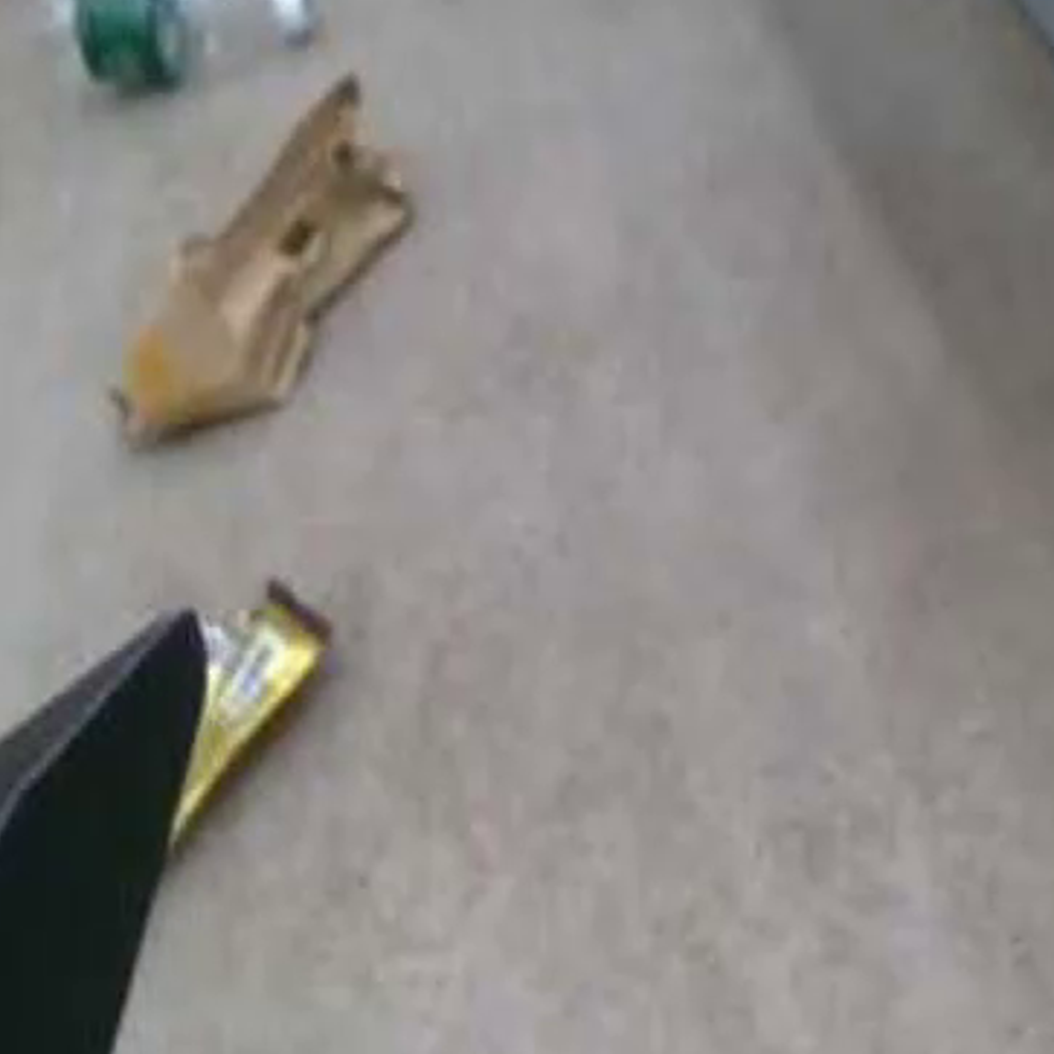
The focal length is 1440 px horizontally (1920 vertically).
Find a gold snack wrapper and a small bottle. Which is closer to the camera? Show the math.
Gold snack wrapper: at (262, 648), depth ~ 59.9 cm
Small bottle: at (146, 18), depth ~ 89.5 cm
Depths: 59.9 < 89.5
Closer to the camera: gold snack wrapper
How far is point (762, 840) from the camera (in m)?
0.514
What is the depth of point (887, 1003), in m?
0.470
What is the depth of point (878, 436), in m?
0.616
